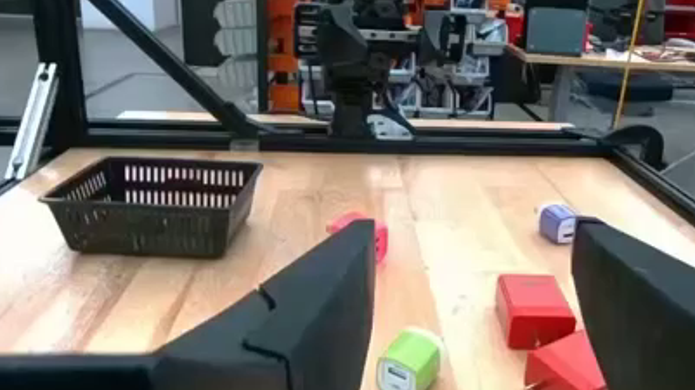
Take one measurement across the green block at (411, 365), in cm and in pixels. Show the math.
True span ≈ 3.2 cm
Endpoints: (389, 348), (432, 381)
Span in the image = √((432 − 389)² + (381 − 348)²) = 54 px
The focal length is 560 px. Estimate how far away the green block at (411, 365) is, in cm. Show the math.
Distance = focal length × true span ÷ span in the image = 560 × 3.2 ÷ 54 = 33.2 cm
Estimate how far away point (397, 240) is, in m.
0.526
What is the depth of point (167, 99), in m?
3.480
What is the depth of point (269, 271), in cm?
46.0
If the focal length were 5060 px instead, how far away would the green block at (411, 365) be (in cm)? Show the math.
Distance = focal length × true span ÷ span in the image = 5060 × 3.2 ÷ 54 = 299.9 cm
